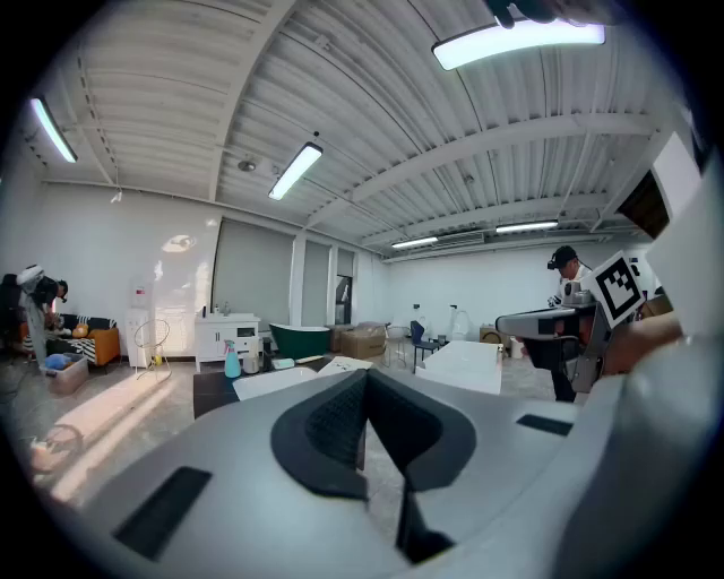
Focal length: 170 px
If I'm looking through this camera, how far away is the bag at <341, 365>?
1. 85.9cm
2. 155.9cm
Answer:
1.
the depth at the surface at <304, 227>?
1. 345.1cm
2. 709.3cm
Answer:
1.
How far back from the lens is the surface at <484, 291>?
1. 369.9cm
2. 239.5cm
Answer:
1.
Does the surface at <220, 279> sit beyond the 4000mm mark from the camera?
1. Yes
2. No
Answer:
2.
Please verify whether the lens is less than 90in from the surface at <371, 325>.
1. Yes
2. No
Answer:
2.
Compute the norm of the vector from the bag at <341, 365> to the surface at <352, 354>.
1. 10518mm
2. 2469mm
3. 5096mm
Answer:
2.
